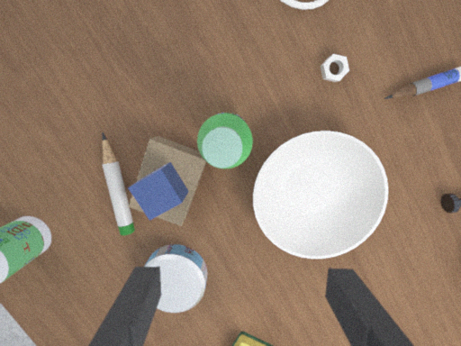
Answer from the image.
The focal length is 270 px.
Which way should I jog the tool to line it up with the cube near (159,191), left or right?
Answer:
left
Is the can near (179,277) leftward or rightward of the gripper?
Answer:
left
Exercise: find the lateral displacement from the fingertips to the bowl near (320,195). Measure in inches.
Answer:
right by 4.4
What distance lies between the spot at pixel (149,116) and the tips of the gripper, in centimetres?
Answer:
26.2
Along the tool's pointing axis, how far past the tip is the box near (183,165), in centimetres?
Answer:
19.2
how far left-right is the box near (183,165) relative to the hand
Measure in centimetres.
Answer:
left by 5.8
